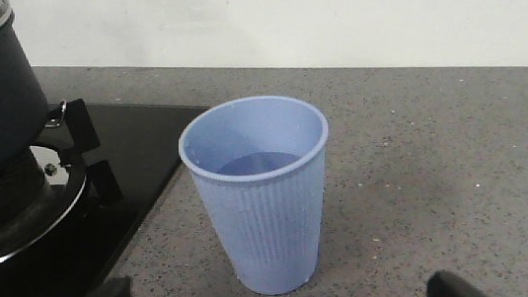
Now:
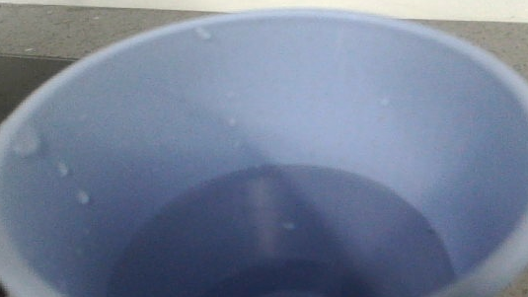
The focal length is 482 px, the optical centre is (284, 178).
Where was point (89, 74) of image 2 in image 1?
[198, 124]
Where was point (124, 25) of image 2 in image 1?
[175, 79]
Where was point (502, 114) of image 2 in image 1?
[323, 131]
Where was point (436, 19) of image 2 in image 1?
[377, 67]
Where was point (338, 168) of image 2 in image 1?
[286, 154]
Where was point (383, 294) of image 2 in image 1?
hidden
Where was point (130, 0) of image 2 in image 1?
[177, 62]
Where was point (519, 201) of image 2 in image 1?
[324, 156]
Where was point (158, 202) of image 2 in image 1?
[217, 168]
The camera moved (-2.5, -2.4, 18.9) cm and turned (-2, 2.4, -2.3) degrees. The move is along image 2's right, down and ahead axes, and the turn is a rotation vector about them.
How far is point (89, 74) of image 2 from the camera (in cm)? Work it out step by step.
Match in image 1: (198, 124)
Lens distortion: small
With the camera's turn undone = (198, 124) rotated by (2, -2.4, 2.3) degrees = (179, 102)
Parallax in x = 179 - 89 = 90 px
Pixels from centre = 179 - 284 = -105 px
Depth = (focal length * move right - pixels from centre * move ahead) / parallax = (482 * (-2.5) - (-105) * 18.9) / 90 = (-1205 - (-1984.5)) / 90 = 779.5 / 90 = 8.7 cm
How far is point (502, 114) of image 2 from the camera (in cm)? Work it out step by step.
Match in image 1: (323, 131)
Lens distortion: small
With the camera's turn undone = (323, 131) rotated by (2, -2.4, 2.3) degrees = (305, 115)
Parallax in x = 305 - 502 = -197 px
Pixels from centre = 305 - 284 = 21 px
Depth = (focal length * move right - pixels from centre * move ahead) / parallax = (482 * (-2.5) - 21 * 18.9) / (-197) = (-1205 - 396.9) / (-197) = -1601.9 / (-197) = 8.1 cm
